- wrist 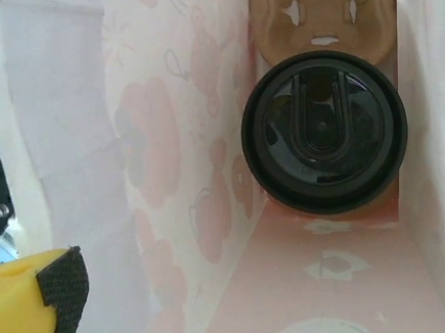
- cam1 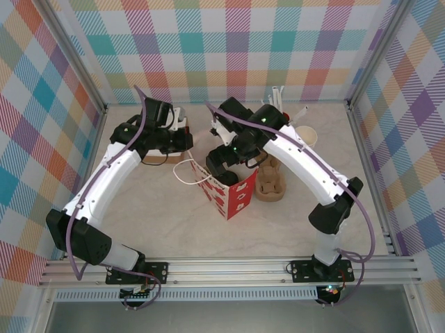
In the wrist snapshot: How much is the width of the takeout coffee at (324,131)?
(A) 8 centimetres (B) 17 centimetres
(A)
